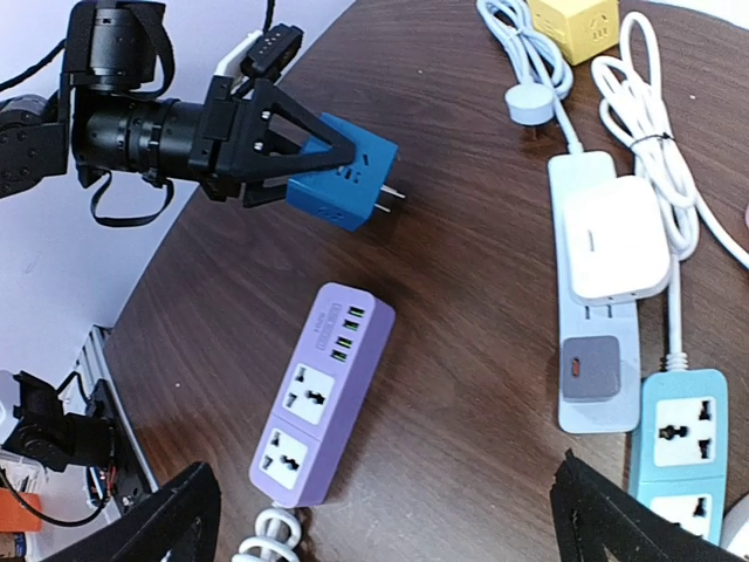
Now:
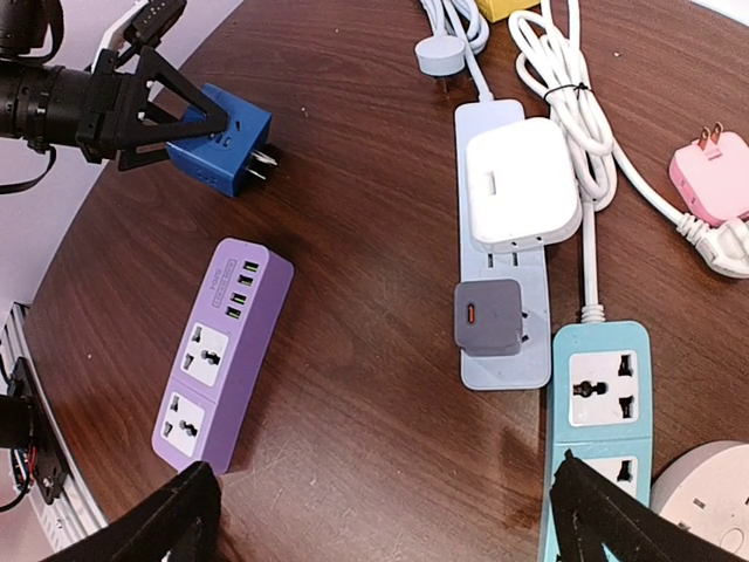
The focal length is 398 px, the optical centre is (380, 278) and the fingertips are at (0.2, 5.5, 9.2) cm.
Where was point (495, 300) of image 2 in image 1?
[597, 355]
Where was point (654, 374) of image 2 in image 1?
[730, 417]
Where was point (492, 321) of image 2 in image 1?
[594, 374]
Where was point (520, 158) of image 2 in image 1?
[616, 217]
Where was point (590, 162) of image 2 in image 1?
[675, 214]
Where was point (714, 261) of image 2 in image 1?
out of view
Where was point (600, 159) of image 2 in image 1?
[684, 211]
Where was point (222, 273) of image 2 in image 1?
[326, 317]
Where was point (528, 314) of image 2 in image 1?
[620, 363]
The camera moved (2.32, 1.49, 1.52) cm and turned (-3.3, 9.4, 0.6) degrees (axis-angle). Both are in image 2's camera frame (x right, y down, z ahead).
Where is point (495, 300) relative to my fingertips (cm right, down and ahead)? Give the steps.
In image 1: (597, 355)
Lens distortion: too large to triangulate
Depth ≈ 15.7 cm
Right of the camera ≈ 4.7 cm
Down from the camera ≈ 0.9 cm
Offset = (right, down, depth) − fingertips = (4.7, 0.9, 15.7) − (0.2, 5.5, 9.2) = (4.5, -4.6, 6.5) cm
Between the fingers? no
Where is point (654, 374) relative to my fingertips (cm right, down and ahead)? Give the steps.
In image 1: (730, 417)
Lens distortion: too large to triangulate
Depth ≈ 17.5 cm
Right of the camera ≈ 14.8 cm
Down from the camera ≈ 5.2 cm
Offset = (right, down, depth) − fingertips = (14.8, 5.2, 17.5) − (0.2, 5.5, 9.2) = (14.6, -0.3, 8.3) cm
Between the fingers? no
